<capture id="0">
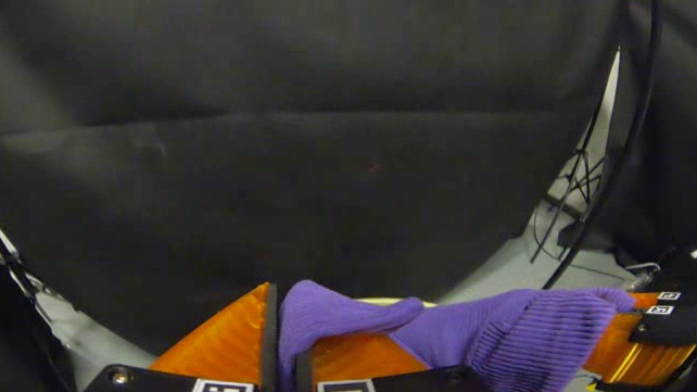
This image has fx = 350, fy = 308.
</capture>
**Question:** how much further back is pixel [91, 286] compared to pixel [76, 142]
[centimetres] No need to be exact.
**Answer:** 11 centimetres

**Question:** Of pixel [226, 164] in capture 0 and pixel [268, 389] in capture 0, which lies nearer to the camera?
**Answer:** pixel [268, 389] in capture 0

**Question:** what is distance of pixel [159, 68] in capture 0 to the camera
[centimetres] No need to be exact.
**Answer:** 34 centimetres

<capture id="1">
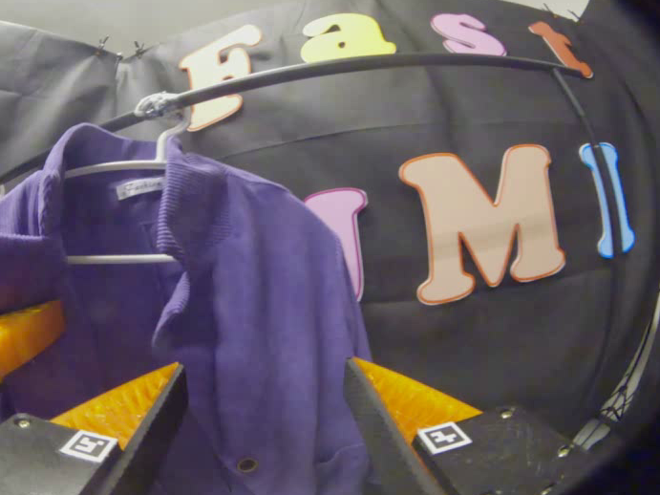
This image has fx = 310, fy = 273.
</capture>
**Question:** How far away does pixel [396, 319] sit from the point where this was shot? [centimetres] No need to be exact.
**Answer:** 55 centimetres

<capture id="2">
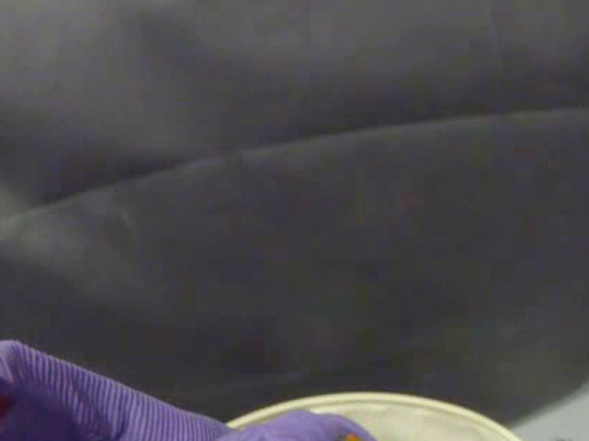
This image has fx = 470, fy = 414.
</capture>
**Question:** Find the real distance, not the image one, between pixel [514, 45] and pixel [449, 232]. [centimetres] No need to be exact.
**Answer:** 26 centimetres

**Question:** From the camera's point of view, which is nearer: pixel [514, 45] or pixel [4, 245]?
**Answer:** pixel [514, 45]

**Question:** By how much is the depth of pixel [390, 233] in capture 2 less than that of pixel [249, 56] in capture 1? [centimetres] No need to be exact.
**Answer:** 11 centimetres

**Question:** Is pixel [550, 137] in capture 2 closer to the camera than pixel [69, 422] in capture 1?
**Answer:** nope

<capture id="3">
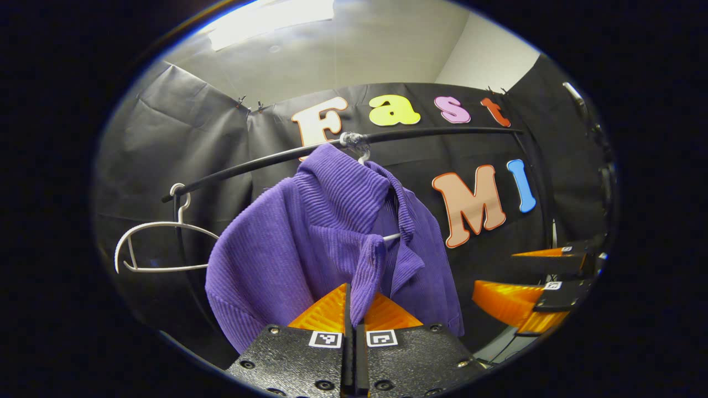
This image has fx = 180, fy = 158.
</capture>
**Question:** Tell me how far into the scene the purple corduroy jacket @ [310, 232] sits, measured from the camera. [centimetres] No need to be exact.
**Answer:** 15 centimetres

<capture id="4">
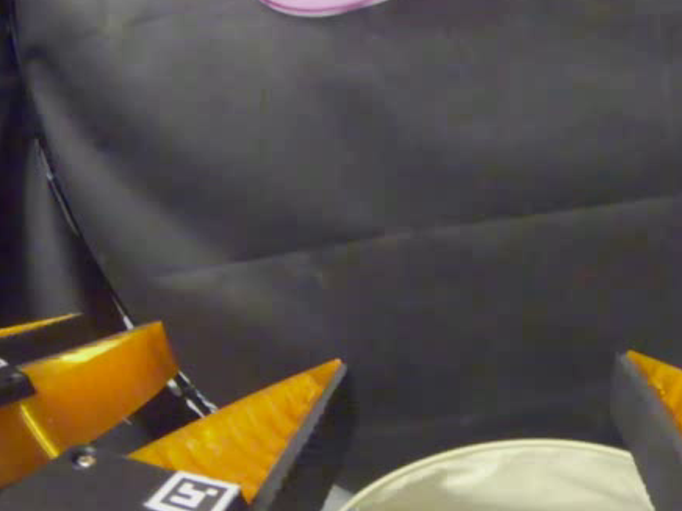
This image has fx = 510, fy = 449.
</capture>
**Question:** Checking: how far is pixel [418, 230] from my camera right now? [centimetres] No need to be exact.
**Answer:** 58 centimetres

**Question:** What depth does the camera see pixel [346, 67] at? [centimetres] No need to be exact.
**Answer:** 51 centimetres

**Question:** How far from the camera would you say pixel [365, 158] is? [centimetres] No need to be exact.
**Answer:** 55 centimetres

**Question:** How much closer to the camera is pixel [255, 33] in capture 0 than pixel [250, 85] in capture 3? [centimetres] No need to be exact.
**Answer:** 100 centimetres

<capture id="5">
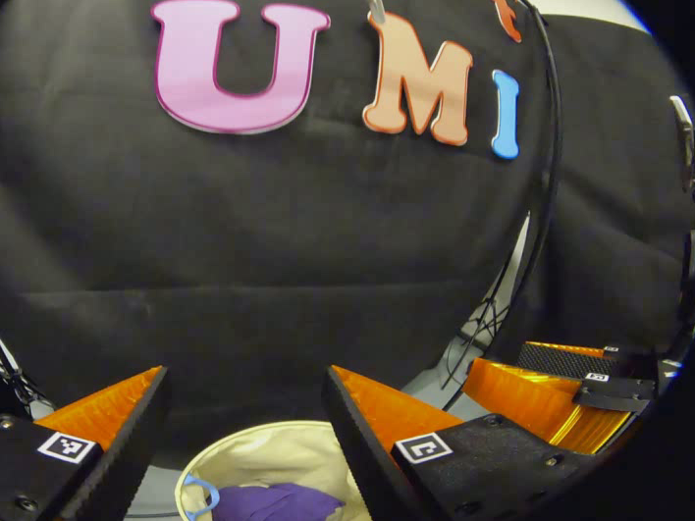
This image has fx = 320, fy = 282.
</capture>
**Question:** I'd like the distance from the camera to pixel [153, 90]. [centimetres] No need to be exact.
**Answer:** 33 centimetres

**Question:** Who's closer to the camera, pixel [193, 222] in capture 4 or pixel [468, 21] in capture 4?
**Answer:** pixel [468, 21] in capture 4

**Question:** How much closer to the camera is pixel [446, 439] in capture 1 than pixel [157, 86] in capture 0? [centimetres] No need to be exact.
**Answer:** 28 centimetres

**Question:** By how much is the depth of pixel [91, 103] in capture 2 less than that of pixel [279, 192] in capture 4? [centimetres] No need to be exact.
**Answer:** 15 centimetres

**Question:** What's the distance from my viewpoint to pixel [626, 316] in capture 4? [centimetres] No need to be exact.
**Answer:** 58 centimetres

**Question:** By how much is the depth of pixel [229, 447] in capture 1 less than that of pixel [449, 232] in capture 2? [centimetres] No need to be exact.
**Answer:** 32 centimetres

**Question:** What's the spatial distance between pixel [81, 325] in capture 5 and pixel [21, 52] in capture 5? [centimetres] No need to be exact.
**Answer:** 53 centimetres

